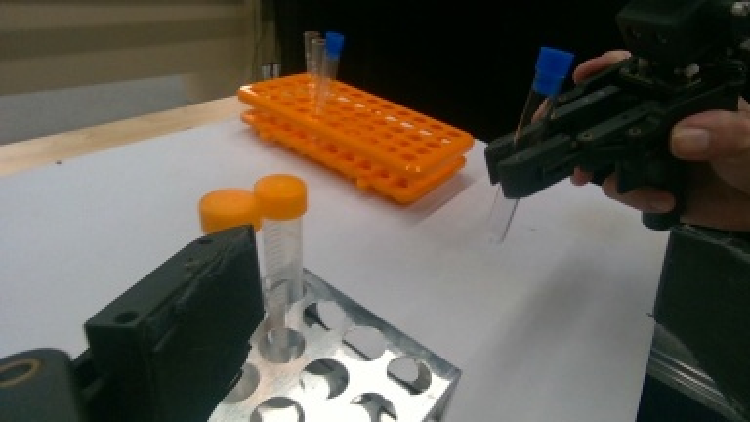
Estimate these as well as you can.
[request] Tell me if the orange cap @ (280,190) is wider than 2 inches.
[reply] No.
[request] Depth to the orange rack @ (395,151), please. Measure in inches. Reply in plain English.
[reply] The z-distance from the camera to the orange rack @ (395,151) is 15.9 inches.
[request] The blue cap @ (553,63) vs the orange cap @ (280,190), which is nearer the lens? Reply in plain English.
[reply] For the blue cap @ (553,63) versus the orange cap @ (280,190), closer to the camera is the orange cap.
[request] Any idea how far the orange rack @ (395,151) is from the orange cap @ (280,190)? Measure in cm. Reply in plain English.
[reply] The straight-line distance between the orange rack @ (395,151) and the orange cap @ (280,190) is 24.7 centimetres.
